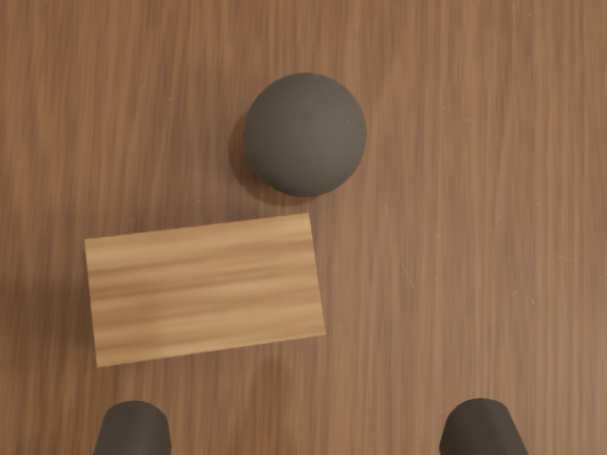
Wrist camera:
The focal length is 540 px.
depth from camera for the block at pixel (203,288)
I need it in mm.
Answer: about 222 millimetres
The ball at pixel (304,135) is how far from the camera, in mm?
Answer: about 223 millimetres
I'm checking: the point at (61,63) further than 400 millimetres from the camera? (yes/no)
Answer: no
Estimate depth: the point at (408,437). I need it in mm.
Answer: about 272 millimetres
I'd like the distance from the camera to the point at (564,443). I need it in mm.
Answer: about 283 millimetres
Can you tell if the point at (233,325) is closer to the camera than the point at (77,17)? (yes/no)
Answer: yes
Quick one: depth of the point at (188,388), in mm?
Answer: about 259 millimetres
